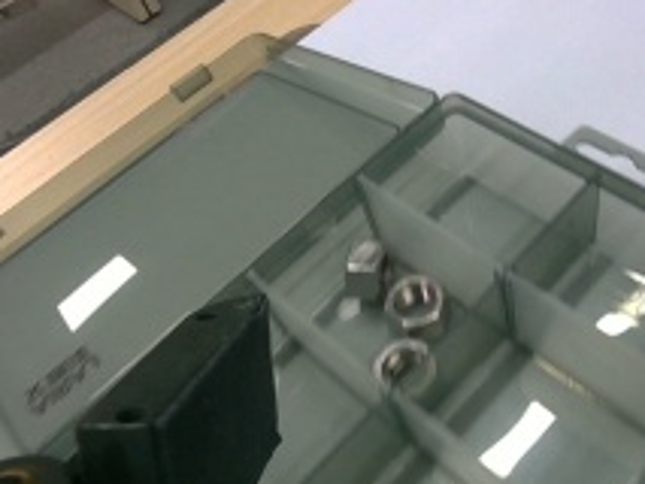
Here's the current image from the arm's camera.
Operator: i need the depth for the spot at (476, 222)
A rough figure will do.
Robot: 249 mm
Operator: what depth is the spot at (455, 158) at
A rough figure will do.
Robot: 259 mm
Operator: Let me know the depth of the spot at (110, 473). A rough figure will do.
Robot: 69 mm
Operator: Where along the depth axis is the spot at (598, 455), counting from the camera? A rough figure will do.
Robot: 184 mm
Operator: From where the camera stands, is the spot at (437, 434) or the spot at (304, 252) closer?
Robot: the spot at (437, 434)
